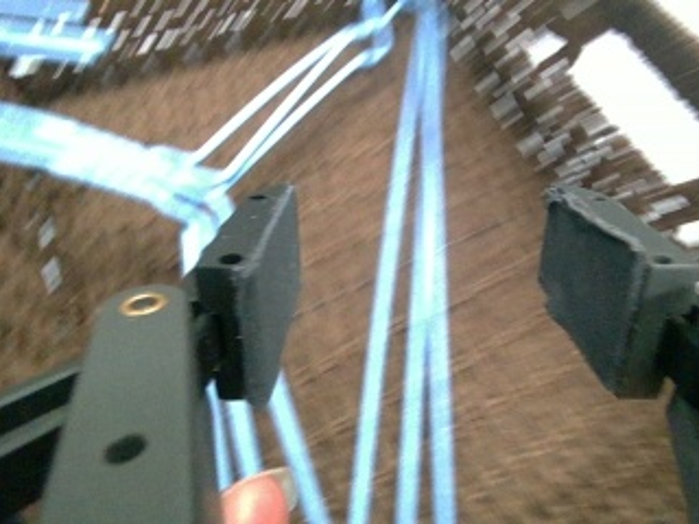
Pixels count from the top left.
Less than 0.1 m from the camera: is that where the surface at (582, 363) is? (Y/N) N
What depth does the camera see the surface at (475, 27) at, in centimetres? I'd estimate 27.4 cm.
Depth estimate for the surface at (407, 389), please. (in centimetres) It's about 20.8 cm away.
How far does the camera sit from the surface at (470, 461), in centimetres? Maybe 19.5 cm.
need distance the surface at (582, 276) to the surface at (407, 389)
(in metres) The distance is about 0.128 m.
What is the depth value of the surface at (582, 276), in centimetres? Around 9.4 cm.
